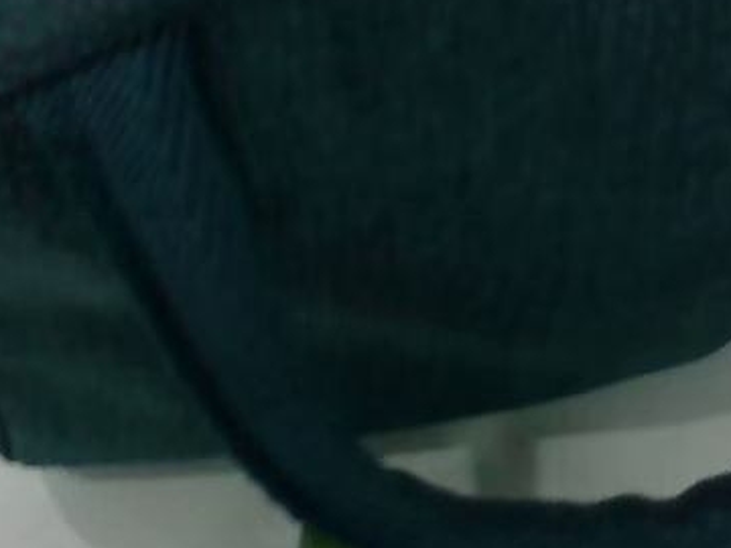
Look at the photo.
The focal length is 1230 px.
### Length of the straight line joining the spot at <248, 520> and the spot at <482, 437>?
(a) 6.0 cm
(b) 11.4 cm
a

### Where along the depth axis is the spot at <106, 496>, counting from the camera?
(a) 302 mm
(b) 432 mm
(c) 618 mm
a

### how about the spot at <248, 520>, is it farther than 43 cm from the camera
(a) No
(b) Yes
a

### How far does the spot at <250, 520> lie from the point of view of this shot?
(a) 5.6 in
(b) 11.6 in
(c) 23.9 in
b

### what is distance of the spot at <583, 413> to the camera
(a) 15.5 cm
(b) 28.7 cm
b

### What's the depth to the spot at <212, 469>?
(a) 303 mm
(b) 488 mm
a

